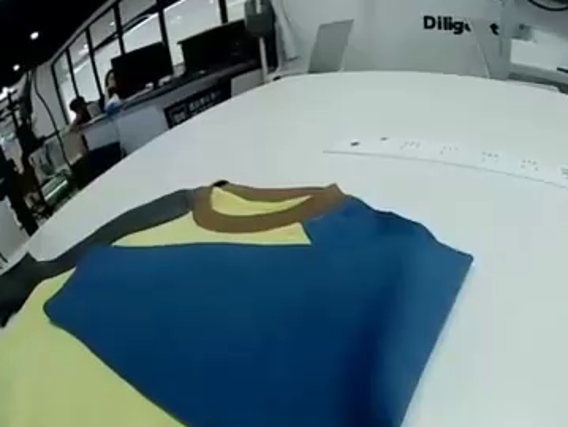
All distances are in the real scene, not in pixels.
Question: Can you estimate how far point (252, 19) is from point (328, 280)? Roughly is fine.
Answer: 252 cm

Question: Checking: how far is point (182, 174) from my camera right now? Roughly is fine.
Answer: 41 cm

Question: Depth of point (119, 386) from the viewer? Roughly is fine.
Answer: 15 cm

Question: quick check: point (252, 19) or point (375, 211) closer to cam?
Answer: Point (375, 211)

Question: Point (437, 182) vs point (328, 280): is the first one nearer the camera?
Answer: Nope

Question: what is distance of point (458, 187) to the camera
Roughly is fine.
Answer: 24 cm

